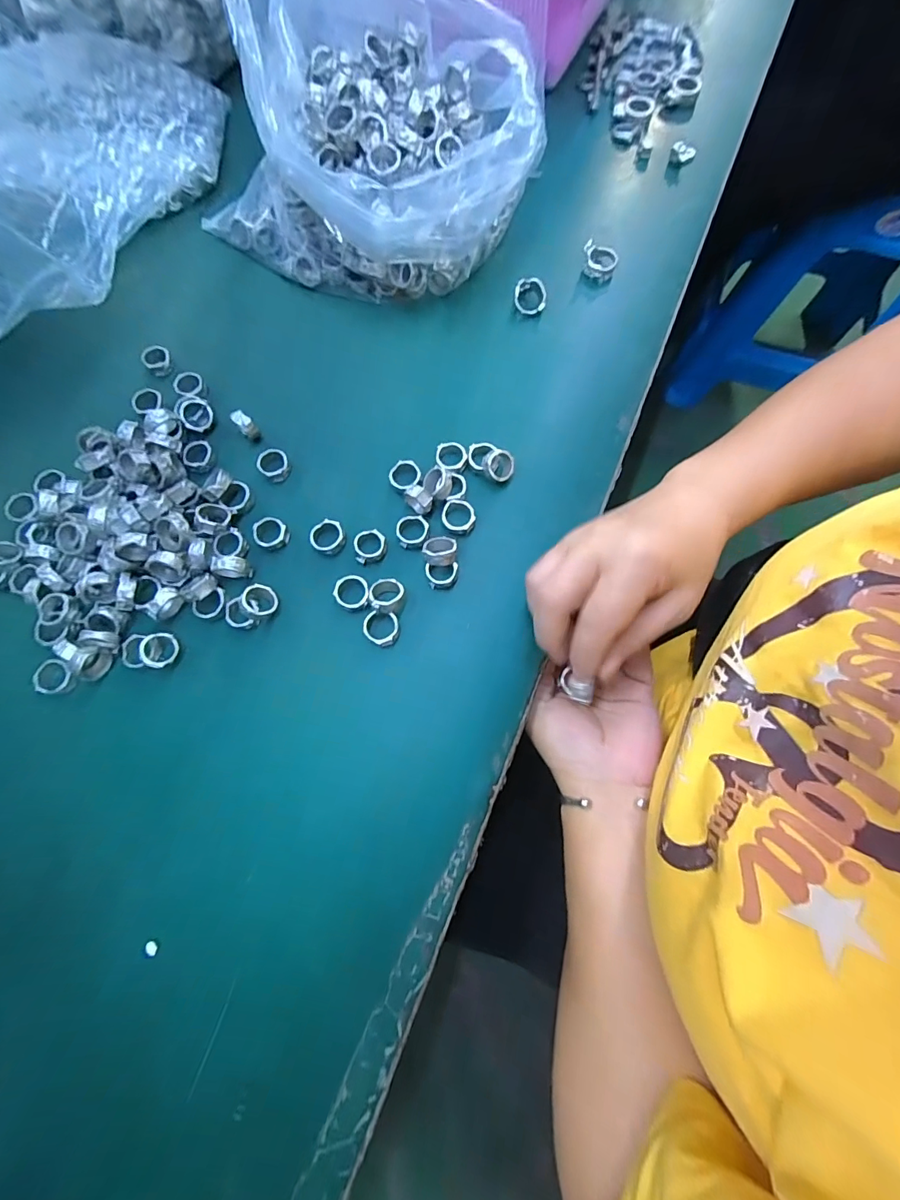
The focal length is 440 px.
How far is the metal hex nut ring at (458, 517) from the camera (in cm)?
29.6
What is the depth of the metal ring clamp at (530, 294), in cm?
34.7
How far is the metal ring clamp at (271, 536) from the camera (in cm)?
29.8
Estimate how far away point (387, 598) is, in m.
0.275
